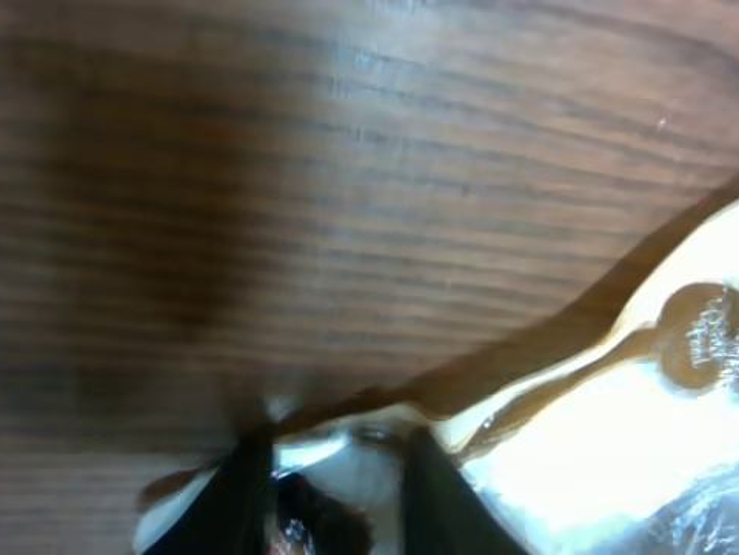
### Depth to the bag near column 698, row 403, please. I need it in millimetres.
Approx. 114mm.

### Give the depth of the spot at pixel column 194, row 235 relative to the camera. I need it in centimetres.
Approx. 8.0cm.

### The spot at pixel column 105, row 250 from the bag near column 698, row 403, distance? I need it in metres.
Approx. 0.124m.

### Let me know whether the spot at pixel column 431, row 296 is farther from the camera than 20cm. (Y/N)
N.

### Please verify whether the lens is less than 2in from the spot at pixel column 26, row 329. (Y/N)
N.

